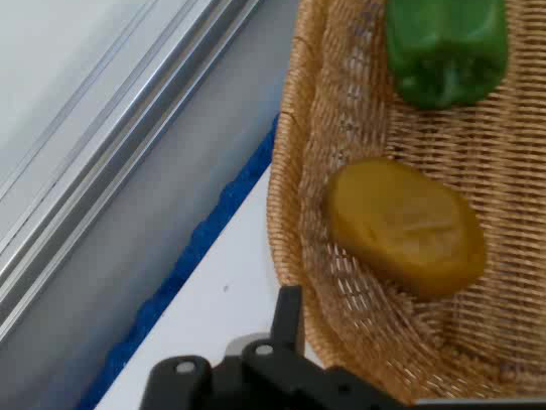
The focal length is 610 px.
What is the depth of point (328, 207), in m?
0.31
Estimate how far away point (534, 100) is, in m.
0.35
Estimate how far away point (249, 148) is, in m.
0.72
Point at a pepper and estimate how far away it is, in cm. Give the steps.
Location: (446, 33)
Opposite edges: (386, 32), (506, 32)
Span in the image = 506 − 386 = 120 px
Physical span ≈ 6.1 cm
Distance = focal length × physical span ÷ span in the image = 610 × 6.1 ÷ 120 = 31.0 cm
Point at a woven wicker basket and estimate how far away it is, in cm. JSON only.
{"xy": [545, 157], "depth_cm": 34.3}
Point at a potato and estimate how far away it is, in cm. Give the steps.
Location: (404, 223)
Opposite edges: (330, 185), (483, 270)
Span in the image = √((483 − 330)² + (270 − 185)²) = 175 px
Physical span ≈ 8.8 cm
Distance = focal length × physical span ÷ span in the image = 610 × 8.8 ÷ 175 = 30.7 cm
